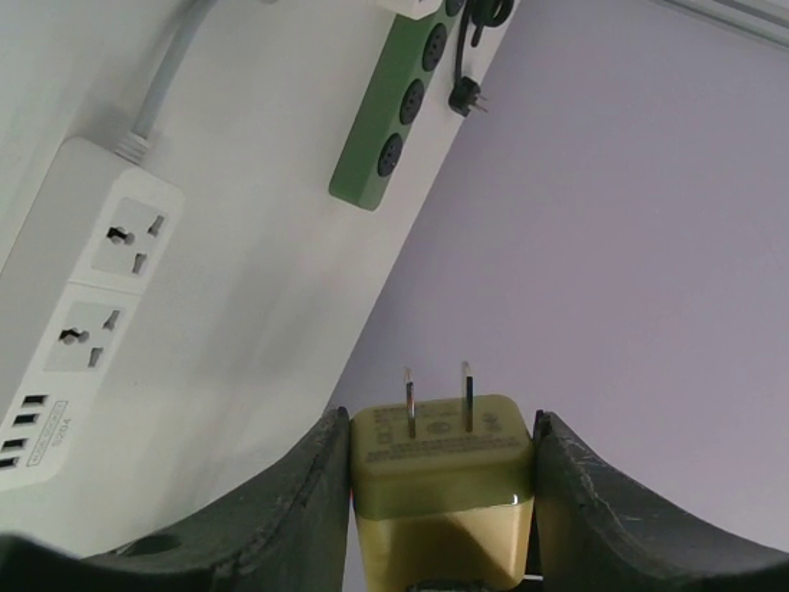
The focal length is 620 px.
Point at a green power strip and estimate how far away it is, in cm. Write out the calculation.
Position in the image: (416, 43)
Opposite edges: (369, 86), (421, 107)
Apparent size = √((421 - 369)² + (107 - 86)²) = 56 px
Actual size ≈ 4.5 cm
Depth = focal length × actual size / apparent size = 620 × 4.5 / 56 = 49.8 cm
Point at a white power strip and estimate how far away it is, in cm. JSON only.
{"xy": [104, 219], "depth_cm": 25.8}
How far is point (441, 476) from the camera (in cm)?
13.1
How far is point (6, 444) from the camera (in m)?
0.269
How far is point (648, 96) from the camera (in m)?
0.745
